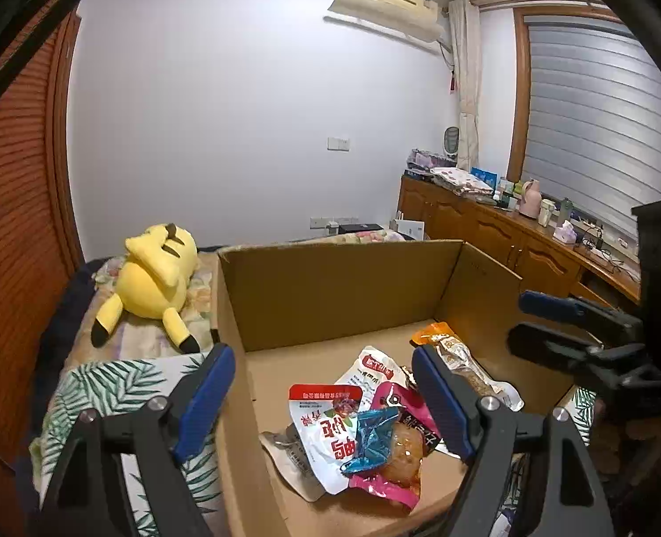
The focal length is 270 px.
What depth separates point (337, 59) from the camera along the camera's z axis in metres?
1.508

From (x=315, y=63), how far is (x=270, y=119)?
524 millimetres

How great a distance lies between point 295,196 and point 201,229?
0.724 meters

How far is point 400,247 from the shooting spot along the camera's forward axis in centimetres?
30.2

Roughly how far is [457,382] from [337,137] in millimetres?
1998

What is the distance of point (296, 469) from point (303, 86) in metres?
1.972

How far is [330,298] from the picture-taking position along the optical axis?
11.68 inches

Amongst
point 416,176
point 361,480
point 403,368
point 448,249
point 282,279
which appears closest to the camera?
point 361,480

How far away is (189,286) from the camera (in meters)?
0.865

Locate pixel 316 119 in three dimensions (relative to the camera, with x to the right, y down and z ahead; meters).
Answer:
(-0.091, -1.046, 1.695)

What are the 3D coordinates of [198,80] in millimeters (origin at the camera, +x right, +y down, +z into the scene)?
(-831, -1210, 1267)

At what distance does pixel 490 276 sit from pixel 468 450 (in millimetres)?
289

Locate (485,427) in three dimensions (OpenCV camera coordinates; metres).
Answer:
(0.047, 0.047, 0.062)

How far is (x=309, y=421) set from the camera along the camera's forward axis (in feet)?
0.614

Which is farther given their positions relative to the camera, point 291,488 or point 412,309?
point 412,309

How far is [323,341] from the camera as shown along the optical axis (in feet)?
1.055

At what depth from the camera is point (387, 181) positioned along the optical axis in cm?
214.0

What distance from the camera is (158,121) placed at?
4.250 ft

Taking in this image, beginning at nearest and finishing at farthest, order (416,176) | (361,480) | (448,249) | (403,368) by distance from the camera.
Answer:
(361,480) → (403,368) → (448,249) → (416,176)

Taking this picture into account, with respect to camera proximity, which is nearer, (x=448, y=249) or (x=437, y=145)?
(x=448, y=249)

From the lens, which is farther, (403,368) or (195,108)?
(195,108)

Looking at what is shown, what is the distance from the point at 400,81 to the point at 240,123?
1282 millimetres

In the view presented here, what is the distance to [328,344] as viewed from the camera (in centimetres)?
31.9
